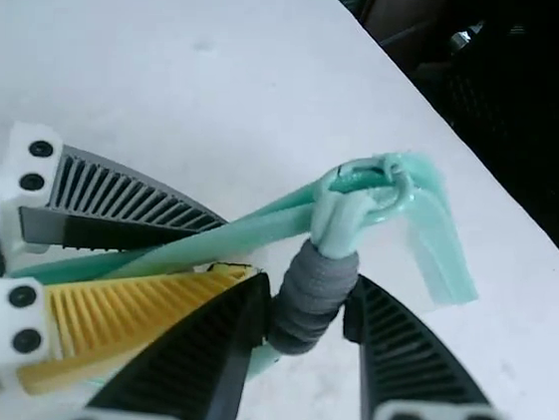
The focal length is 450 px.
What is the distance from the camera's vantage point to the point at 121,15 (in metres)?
0.398

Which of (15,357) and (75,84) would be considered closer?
(15,357)

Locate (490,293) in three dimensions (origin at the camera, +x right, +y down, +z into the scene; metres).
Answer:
(0.183, 0.073, 0.382)

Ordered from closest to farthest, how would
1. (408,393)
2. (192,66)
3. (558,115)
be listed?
1. (408,393)
2. (192,66)
3. (558,115)

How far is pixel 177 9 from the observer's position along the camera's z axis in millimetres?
421

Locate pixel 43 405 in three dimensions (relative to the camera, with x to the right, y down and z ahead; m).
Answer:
(-0.130, 0.108, 0.254)

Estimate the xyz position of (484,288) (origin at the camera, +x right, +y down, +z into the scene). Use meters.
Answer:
(0.178, 0.068, 0.383)

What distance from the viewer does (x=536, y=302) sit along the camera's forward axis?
39.1 cm

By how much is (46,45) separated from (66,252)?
0.175 m

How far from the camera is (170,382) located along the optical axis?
8.8 cm

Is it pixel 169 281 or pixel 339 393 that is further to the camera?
pixel 339 393

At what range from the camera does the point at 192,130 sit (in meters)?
0.368

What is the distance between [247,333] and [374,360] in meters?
0.034

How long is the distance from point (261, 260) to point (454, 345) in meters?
0.168

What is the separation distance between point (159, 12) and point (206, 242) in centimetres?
34.4

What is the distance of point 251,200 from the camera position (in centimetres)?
35.5

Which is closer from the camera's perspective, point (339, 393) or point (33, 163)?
point (33, 163)

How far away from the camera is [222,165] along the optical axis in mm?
362

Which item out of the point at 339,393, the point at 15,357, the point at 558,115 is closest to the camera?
the point at 15,357

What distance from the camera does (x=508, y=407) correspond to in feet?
1.105

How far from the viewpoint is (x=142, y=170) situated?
13.31 inches

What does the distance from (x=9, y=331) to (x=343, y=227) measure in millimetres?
83

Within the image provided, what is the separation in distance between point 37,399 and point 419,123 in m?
0.388
